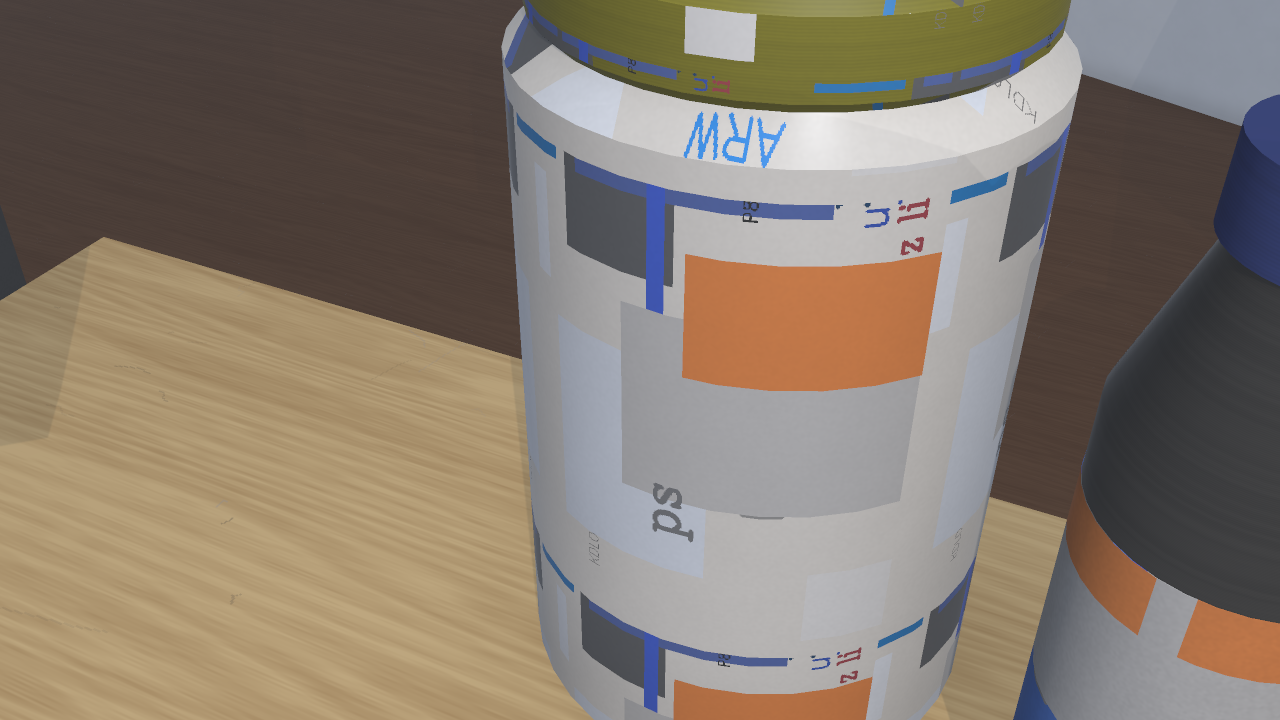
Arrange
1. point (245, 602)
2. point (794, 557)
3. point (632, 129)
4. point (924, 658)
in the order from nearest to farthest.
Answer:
point (632, 129)
point (794, 557)
point (924, 658)
point (245, 602)

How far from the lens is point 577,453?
20.0 centimetres

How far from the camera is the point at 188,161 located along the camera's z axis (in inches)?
89.01

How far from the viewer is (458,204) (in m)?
2.135

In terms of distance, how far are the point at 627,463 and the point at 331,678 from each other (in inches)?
3.78

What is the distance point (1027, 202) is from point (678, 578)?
0.078 metres

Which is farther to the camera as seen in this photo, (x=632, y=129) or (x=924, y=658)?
(x=924, y=658)

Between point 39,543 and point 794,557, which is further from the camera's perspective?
point 39,543

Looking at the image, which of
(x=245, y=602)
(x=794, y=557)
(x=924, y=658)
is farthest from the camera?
(x=245, y=602)

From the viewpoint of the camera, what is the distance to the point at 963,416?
0.621ft

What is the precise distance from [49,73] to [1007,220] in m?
2.765

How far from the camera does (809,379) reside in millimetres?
174

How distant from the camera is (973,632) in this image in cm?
26.1

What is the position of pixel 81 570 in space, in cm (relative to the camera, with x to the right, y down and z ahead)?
(-12.1, 4.6, 27.5)

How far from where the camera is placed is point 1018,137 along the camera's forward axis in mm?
163

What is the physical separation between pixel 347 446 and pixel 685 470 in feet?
0.475

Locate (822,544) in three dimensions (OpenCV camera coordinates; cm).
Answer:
(2.8, 2.8, 19.3)

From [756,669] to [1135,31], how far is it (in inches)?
99.75

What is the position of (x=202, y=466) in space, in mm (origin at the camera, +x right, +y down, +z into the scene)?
(-104, 25, 303)

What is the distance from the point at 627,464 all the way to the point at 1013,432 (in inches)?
60.40

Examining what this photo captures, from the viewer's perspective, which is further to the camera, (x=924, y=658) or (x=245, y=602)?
(x=245, y=602)

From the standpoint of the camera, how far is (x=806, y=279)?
16.4 centimetres

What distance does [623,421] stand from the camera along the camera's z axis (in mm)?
188
